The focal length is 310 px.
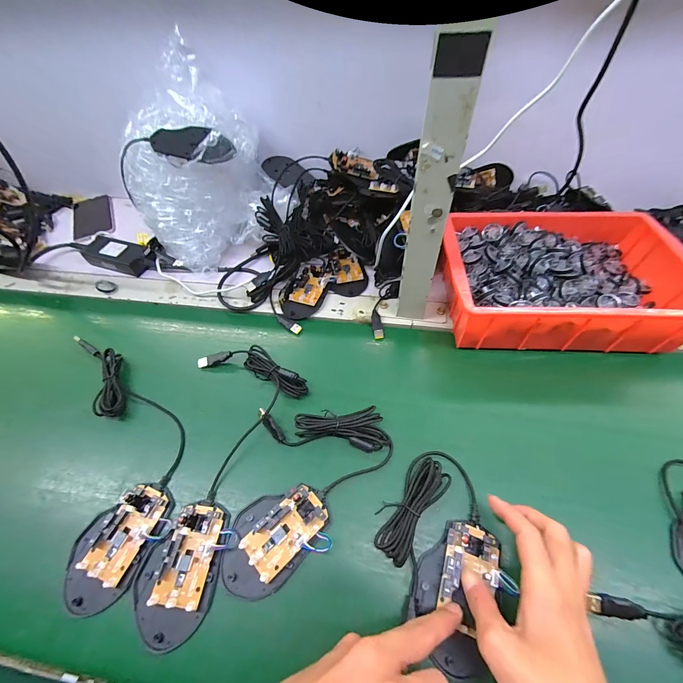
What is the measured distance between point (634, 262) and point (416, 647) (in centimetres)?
55.4

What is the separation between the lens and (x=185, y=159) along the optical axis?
43.8 centimetres

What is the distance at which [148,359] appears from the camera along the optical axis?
443 mm

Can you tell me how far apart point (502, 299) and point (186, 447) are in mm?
431

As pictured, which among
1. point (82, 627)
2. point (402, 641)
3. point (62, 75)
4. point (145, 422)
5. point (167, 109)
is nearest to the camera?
point (402, 641)

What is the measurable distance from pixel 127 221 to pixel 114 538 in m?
0.619

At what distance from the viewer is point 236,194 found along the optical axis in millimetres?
515

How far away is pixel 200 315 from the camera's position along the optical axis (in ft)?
2.097

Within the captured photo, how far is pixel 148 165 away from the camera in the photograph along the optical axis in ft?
1.423

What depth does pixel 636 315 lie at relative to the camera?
1.151 ft

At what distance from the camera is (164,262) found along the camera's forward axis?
1.769ft

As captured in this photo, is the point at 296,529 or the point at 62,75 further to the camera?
the point at 62,75

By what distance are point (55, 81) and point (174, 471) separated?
2.566 ft

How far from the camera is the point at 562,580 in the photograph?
0.776 feet

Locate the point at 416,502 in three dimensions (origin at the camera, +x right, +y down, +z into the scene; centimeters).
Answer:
(7.4, 15.7, 30.5)

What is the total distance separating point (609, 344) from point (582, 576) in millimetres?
275

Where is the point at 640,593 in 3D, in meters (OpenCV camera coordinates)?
(0.258, 0.218, 0.270)

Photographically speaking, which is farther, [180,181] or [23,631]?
[180,181]

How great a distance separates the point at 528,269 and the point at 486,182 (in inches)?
8.50

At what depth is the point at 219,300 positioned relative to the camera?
19.39 inches

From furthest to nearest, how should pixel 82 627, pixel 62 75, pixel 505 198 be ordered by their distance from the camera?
pixel 62 75
pixel 505 198
pixel 82 627

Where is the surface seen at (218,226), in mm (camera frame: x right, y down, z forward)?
(-204, -190, 518)

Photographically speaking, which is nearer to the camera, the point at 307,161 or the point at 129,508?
the point at 129,508
